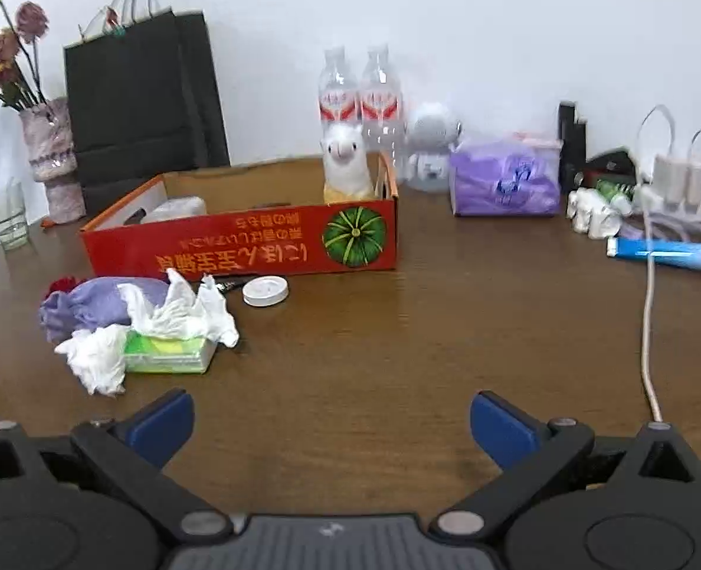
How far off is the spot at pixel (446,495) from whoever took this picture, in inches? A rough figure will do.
Roughly 8in.

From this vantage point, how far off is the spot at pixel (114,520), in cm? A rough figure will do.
It's 5cm away.

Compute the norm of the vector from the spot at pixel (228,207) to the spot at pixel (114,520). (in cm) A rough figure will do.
I'd say 58cm.

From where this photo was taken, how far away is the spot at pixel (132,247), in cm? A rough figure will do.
Around 40cm.

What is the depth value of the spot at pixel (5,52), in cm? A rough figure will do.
I'd say 47cm.

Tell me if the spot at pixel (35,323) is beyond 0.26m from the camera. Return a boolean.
true

